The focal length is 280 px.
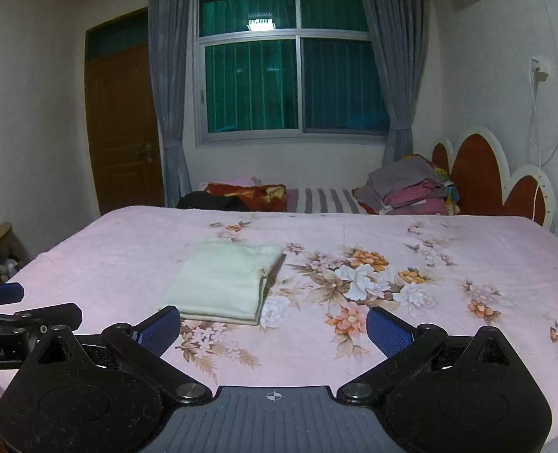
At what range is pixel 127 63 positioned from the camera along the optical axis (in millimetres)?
1982

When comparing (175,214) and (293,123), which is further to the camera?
(293,123)

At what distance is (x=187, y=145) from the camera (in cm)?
226.1

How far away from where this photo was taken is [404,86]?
6.331 feet

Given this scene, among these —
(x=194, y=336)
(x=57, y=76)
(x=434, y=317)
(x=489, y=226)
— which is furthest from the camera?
(x=57, y=76)

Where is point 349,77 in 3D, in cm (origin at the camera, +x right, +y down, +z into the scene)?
(58.0, -123.4, 206.6)

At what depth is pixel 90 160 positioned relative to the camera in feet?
7.523

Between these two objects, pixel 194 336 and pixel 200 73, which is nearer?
pixel 194 336

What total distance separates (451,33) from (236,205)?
7.118 feet

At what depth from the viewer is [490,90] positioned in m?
1.271

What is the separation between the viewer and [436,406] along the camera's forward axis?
1.70 inches

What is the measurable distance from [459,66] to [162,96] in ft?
7.669

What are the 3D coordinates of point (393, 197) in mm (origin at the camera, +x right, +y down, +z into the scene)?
(722, -189, 1676)

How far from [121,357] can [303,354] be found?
31.7cm

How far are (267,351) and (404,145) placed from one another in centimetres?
220.6

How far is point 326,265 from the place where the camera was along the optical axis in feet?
1.903

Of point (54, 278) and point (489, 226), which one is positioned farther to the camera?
point (489, 226)

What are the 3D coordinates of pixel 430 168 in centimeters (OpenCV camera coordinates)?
(104.3, -41.0, 172.6)

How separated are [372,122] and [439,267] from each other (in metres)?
1.889

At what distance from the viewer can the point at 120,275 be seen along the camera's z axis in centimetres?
55.5

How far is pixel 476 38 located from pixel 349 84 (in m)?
1.142

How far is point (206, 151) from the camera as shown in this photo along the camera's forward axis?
2.283 metres

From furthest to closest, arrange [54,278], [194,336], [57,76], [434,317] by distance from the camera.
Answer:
[57,76] → [54,278] → [434,317] → [194,336]
